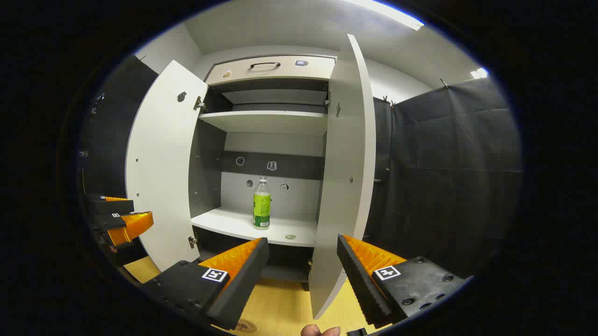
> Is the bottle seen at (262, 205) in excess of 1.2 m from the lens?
No
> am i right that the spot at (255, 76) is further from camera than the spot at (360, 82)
Yes
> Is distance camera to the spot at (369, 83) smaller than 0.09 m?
No
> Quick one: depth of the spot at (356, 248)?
Approximately 0.106 m.
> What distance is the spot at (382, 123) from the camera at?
1.083 m or so.
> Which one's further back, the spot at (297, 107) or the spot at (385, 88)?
Looks like the spot at (385, 88).
